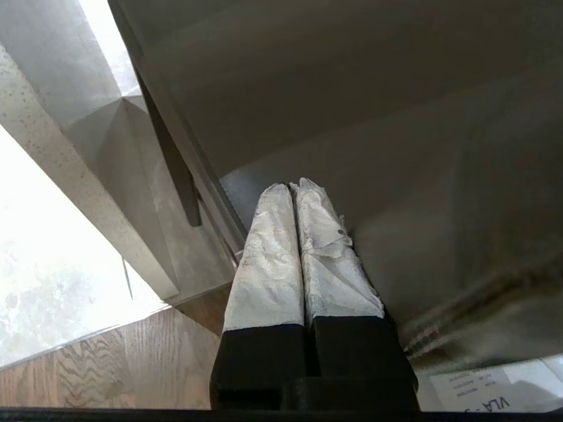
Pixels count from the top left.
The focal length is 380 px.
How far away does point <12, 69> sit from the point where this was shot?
0.244 m
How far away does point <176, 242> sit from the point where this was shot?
0.871 m
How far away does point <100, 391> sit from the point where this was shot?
0.717 m
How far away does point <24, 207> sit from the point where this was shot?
0.887 m
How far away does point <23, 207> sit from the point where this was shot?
0.886 m
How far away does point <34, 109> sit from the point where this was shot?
0.276 m
